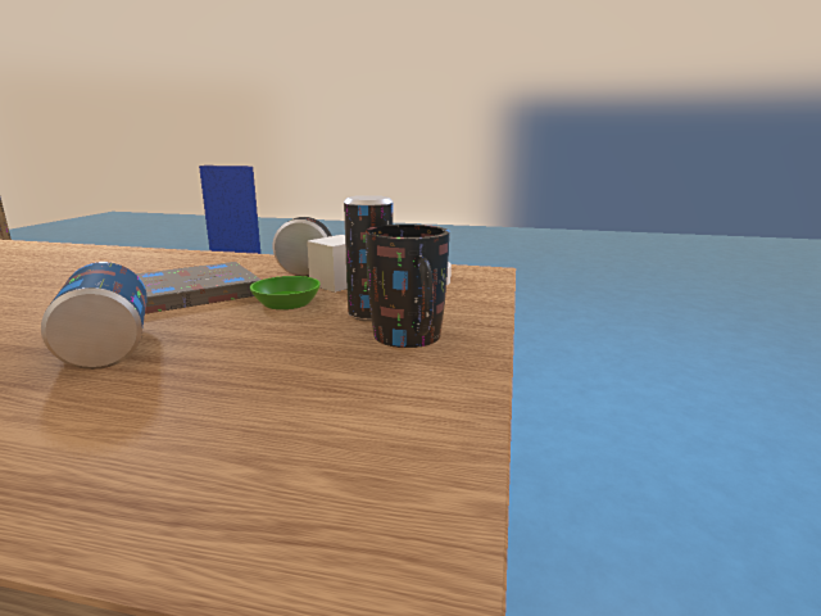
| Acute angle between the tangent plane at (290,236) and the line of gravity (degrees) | 0 |
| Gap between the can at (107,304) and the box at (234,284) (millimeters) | 35 |
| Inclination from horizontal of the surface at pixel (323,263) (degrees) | 90 |
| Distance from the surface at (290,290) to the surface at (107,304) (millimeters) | 248 |
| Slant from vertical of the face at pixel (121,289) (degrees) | 50 |
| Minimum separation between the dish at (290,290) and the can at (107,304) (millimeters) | 111 |
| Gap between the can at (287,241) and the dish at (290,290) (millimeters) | 75 |
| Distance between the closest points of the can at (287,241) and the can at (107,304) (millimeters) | 218 |
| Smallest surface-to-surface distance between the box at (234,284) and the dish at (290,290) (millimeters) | 7 |
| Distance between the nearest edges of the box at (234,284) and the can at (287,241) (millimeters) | 46 |
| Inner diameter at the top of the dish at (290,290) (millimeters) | 80 |
